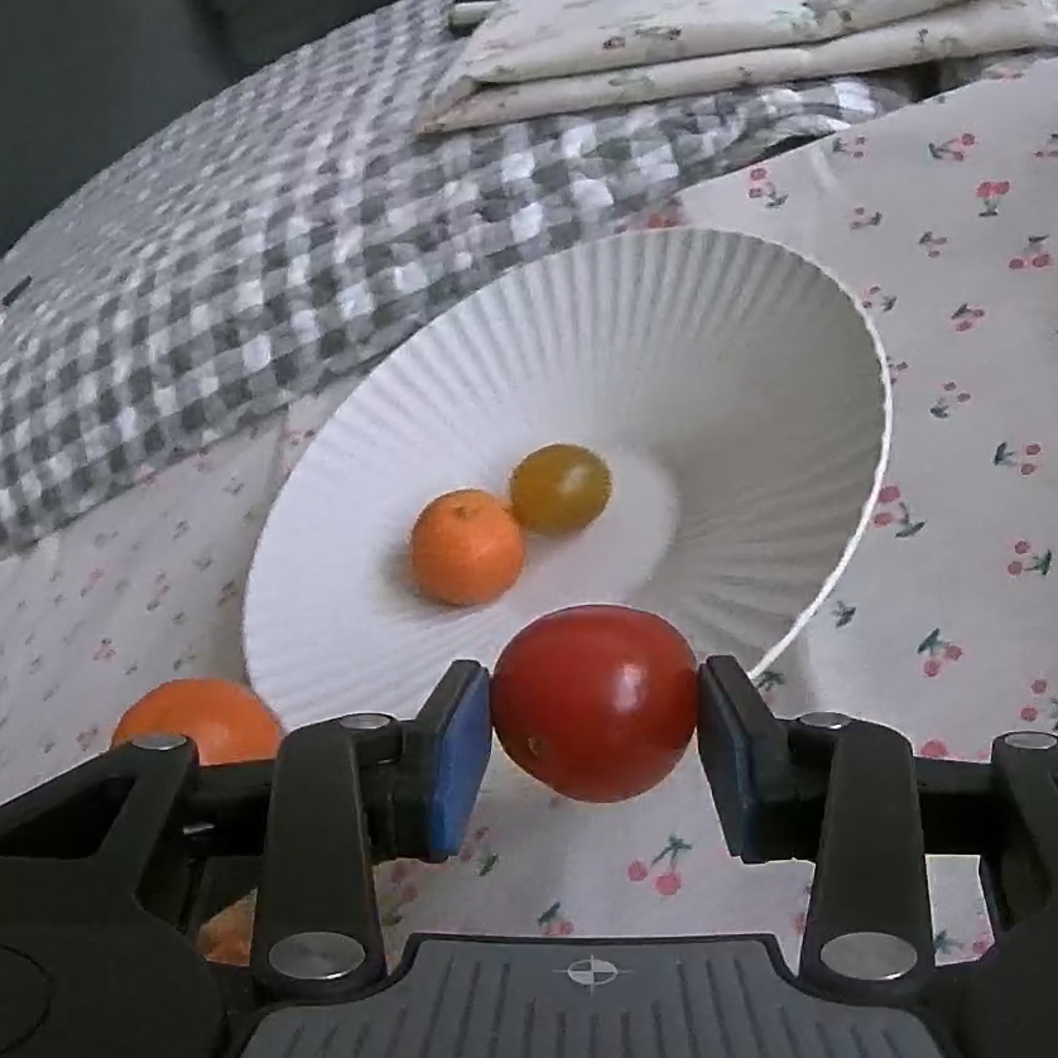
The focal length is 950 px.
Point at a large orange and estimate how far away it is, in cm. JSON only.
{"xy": [463, 535], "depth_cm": 28.7}
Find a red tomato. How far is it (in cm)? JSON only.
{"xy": [596, 688], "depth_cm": 13.3}
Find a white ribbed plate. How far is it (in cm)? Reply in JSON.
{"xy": [722, 375], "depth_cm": 30.0}
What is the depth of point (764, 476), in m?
0.267
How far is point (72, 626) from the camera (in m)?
0.429
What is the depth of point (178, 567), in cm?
41.2
